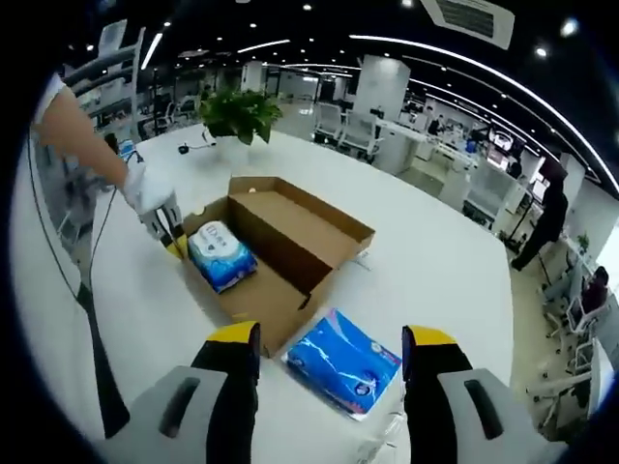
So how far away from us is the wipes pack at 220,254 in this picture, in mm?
The camera is 322 millimetres from the wipes pack at 220,254.
